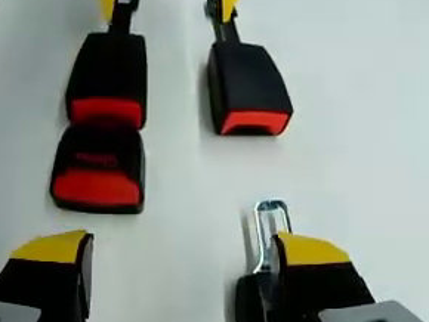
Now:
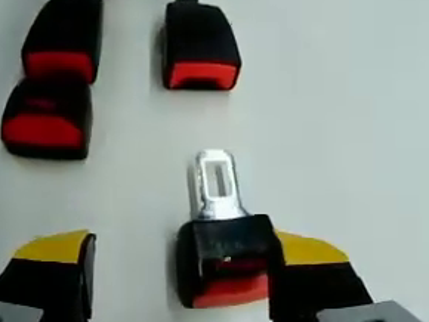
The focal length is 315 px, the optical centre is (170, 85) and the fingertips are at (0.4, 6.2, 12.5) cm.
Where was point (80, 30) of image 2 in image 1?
[125, 73]
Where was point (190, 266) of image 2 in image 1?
[253, 316]
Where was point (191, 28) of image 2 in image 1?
[239, 72]
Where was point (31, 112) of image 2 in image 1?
[84, 168]
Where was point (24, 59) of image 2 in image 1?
[68, 105]
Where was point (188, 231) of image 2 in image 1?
[250, 282]
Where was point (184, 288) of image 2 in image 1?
out of view
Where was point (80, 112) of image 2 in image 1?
[138, 167]
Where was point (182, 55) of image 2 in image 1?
[235, 102]
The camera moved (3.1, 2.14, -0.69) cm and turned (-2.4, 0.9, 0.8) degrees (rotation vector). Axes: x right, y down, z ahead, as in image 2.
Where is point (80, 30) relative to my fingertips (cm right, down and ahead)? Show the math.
Match in image 1: (125, 73)
Lens distortion: too large to triangulate
Depth ≈ 20.3 cm
Right of the camera ≈ -6.0 cm
Down from the camera ≈ -3.7 cm
Offset = (right, down, depth) - fingertips = (-6.0, -3.7, 20.3) - (0.4, 6.2, 12.5) = (-6.4, -9.9, 7.8) cm
Would closing now pinch that exact spot? no
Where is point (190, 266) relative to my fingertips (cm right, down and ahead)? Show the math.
Match in image 1: (253, 316)
Lens distortion: too large to triangulate
Depth ≈ 13.2 cm
Right of the camera ≈ 0.9 cm
Down from the camera ≈ 8.6 cm
Offset = (right, down, depth) - fingertips = (0.9, 8.6, 13.2) - (0.4, 6.2, 12.5) = (0.5, 2.4, 0.7) cm
Would closing now pinch that exact spot? no
